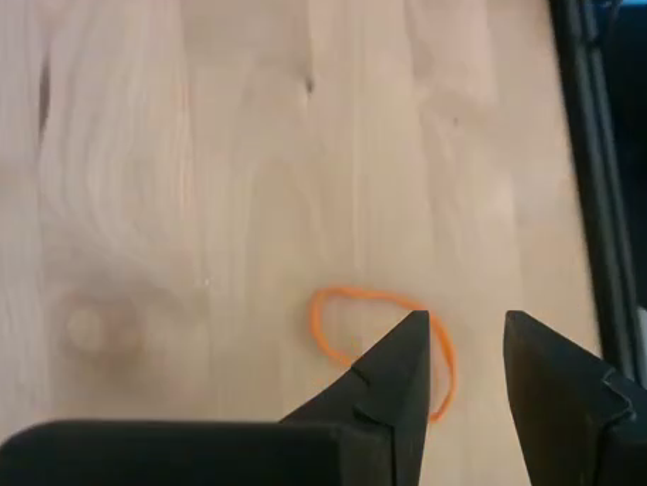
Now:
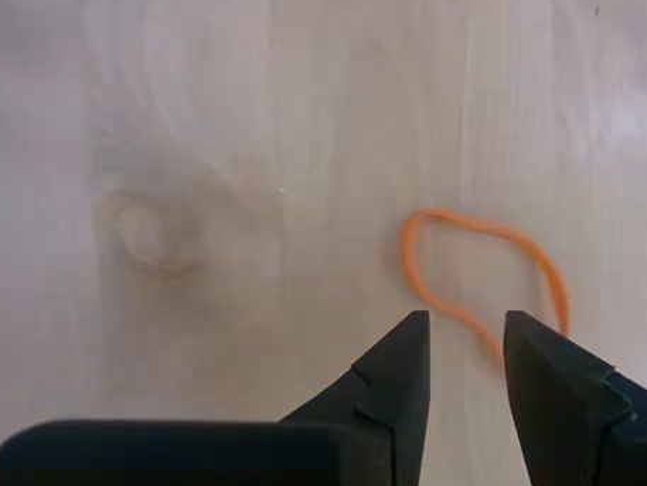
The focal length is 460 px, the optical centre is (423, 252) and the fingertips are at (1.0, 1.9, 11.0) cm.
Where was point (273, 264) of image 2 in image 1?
[201, 342]
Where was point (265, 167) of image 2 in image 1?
[191, 265]
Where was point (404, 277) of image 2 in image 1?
[314, 342]
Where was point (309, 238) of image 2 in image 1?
[231, 318]
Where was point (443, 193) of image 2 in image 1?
[342, 272]
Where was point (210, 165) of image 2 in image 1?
[145, 267]
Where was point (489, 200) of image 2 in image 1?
[380, 274]
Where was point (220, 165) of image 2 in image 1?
[153, 266]
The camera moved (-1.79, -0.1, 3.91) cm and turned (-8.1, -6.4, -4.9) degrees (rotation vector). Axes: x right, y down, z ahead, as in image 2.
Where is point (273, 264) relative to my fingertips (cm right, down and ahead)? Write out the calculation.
Match in image 1: (201, 342)
Lens distortion: small, but there's too little parallax to triangulate reliably
Depth by eye: about 13.0 cm
Right of the camera = (x - centre x) * depth / focal length = (273 - 423) * 13.0 / 460 = -4.2 cm
Down from the camera = (y - centre y) * depth / focal length = (264 - 252) * 13.0 / 460 = 0.3 cm
From the fingertips = (right, down, depth) - fingertips = (-4.2, 0.3, 13.0) - (1.0, 1.9, 11.0) = (-5.2, -1.6, 2.0) cm
Would the fingertips close on that exact spot? no
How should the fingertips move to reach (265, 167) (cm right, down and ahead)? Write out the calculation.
Match in image 1: (191, 265)
Lens distortion: small
Without the rotation = (191, 265) rotated by (8.1, 6.4, 4.9) degrees = (253, 184)
Disparity in y = 184 - 167 = 17 px
Pixels from centre = 184 - 252 = -68 px
Depth = (focal length * move down - pixels from centre * move ahead) / disparity = (460 * (-0.1) - (-68) * 3.91) / 17 = (-46 - (-265.88)) / 17 = 219.88 / 17 = 12.9 cm
Right of the camera = (x - centre x) * depth / focal length = (265 - 423) * 12.9 / 460 = -4.4 cm
Down from the camera = (y - centre y) * depth / focal length = (167 - 252) * 12.9 / 460 = -2.4 cm
From the fingertips = (right, down, depth) - fingertips = (-4.4, -2.4, 12.9) - (1.0, 1.9, 11.0) = (-5.4, -4.3, 1.9) cm
Would the fingertips close on that exact spot? no
